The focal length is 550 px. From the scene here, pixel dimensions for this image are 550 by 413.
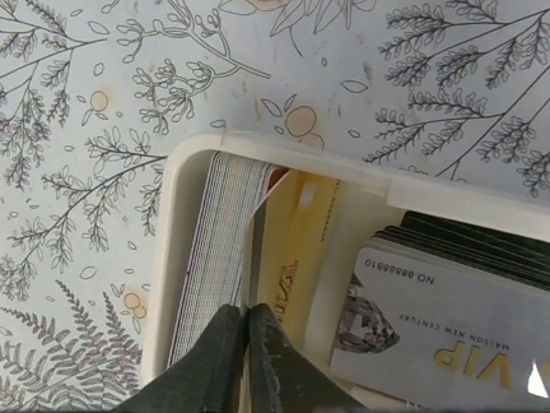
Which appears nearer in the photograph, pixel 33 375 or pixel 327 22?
pixel 327 22

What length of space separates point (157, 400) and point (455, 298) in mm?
139

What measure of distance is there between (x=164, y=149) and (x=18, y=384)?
0.161 m

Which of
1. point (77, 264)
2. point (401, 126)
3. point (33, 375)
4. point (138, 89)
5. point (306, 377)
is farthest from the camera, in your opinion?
point (33, 375)

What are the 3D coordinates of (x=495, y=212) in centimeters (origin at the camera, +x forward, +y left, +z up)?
(18.1, -7.1, -0.2)

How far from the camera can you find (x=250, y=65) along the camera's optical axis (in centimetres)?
22.4

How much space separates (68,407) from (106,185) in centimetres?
12.4

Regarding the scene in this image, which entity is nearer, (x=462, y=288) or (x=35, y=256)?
(x=462, y=288)

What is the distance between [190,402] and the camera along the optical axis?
3.08 inches

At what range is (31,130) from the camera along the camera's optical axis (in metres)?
0.261

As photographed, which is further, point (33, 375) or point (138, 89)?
point (33, 375)

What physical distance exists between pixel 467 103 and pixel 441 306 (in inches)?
2.85

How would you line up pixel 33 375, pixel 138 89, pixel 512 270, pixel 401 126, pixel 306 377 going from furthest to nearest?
1. pixel 33 375
2. pixel 138 89
3. pixel 401 126
4. pixel 512 270
5. pixel 306 377

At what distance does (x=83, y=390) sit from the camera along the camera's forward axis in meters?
0.277

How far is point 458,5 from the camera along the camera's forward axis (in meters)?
0.198

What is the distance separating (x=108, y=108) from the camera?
246 mm

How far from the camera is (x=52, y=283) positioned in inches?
10.67

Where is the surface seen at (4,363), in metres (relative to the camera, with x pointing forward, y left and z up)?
(0.291, 0.150, -0.087)

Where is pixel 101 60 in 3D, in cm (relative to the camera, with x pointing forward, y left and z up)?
(24.4, 7.7, 6.4)

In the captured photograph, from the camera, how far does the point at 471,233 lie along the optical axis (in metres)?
0.196

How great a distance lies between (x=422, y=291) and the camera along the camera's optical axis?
0.195 metres

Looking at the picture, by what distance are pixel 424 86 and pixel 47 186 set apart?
6.98 inches

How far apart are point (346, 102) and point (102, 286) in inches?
5.66
